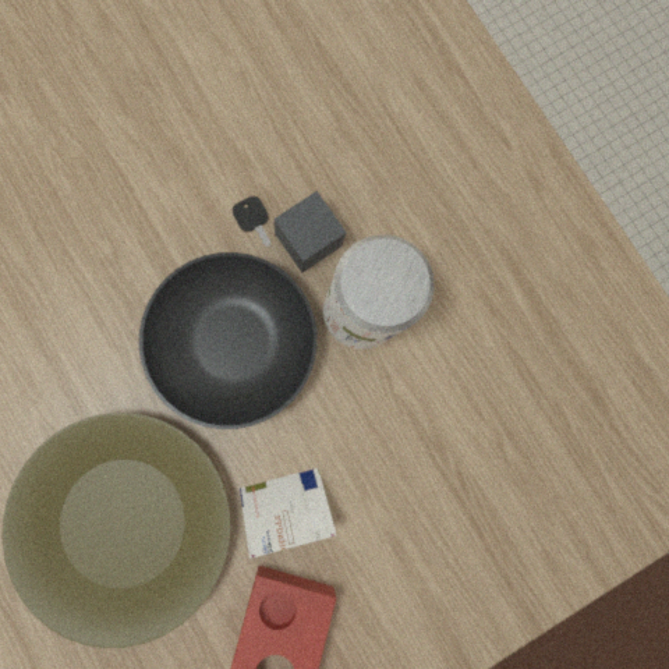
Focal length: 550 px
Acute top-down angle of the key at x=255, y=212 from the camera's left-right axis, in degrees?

61

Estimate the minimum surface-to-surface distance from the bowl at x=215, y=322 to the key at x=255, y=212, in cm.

3.1

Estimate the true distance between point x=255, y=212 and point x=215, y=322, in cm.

10.4

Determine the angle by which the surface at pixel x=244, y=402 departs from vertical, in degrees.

51

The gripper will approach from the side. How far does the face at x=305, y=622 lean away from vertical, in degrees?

90

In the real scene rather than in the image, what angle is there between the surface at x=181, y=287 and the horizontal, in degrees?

50

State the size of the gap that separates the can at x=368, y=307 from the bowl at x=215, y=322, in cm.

1.0

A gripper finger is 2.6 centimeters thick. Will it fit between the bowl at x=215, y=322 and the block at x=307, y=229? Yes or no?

No

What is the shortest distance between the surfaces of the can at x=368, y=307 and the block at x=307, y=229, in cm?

2.4

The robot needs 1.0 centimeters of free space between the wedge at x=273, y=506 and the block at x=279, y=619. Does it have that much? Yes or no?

Yes

